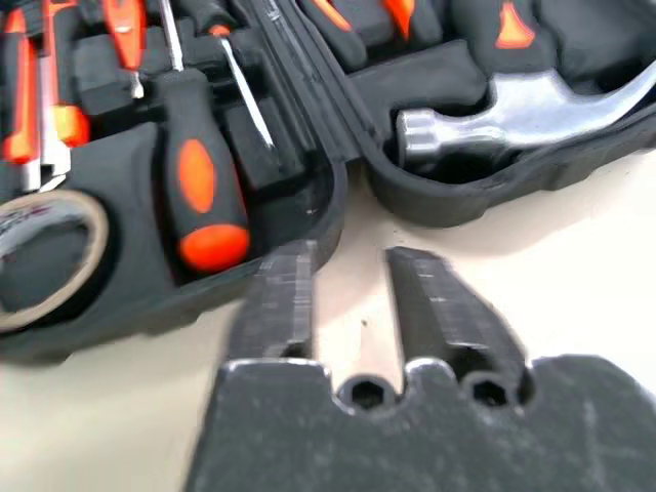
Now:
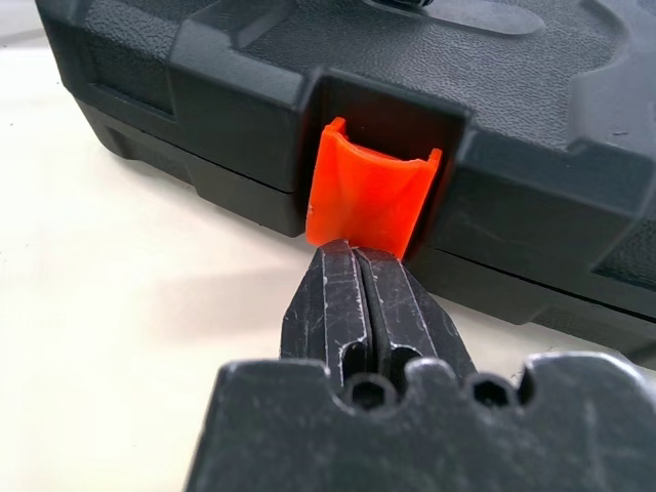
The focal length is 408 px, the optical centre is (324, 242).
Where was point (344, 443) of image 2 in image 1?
on the gripper
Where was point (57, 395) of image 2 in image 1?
out of view
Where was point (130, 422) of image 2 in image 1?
out of view
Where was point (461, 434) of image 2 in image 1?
on the gripper
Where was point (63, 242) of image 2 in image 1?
out of view
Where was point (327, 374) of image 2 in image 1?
on the gripper
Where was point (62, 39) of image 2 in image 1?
out of view
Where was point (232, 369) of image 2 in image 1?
on the gripper
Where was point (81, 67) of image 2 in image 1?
out of view
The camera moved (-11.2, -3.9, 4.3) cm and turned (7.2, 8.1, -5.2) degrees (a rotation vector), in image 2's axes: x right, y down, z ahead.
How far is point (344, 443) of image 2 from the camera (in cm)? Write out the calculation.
Match in image 1: it moves with the camera, so can't triangulate
Depth ≈ 4.4 cm
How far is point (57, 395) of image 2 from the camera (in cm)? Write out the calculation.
Match in image 1: out of view, so can't triangulate
Depth ≈ 10.3 cm
